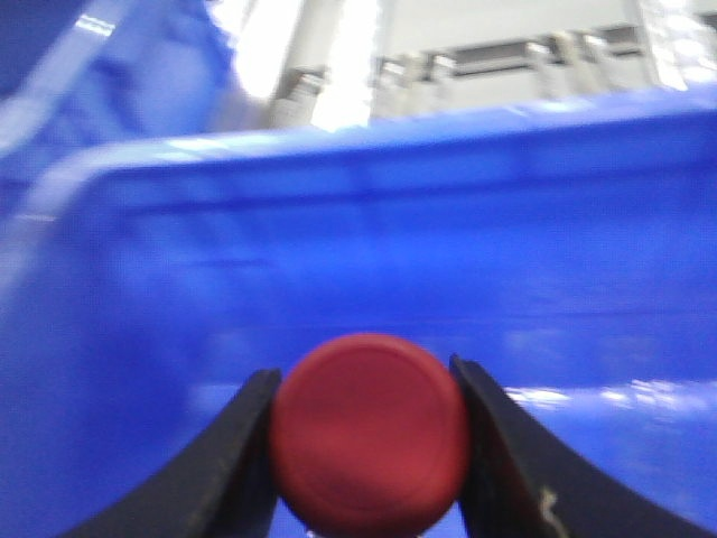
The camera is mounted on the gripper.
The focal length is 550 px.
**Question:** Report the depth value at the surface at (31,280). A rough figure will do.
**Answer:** approximately 24 centimeters

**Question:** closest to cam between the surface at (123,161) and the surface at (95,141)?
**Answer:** the surface at (123,161)

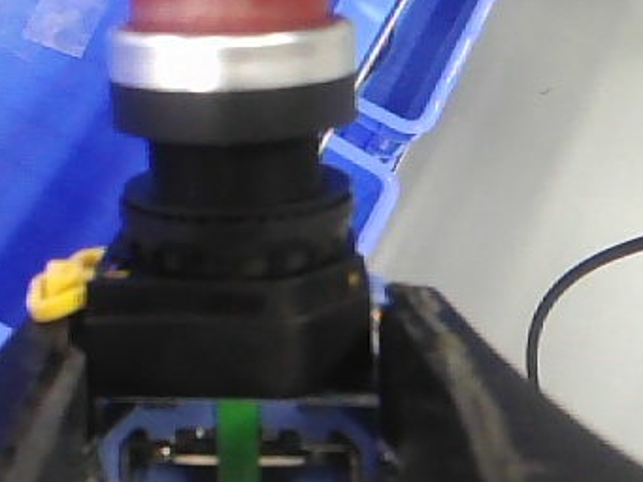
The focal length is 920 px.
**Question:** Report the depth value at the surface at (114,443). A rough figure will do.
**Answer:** approximately 11 centimeters

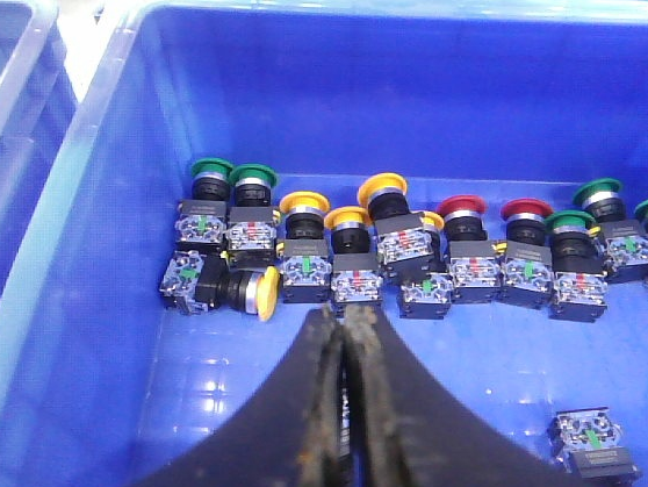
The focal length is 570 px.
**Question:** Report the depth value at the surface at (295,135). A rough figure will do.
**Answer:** approximately 44 centimeters

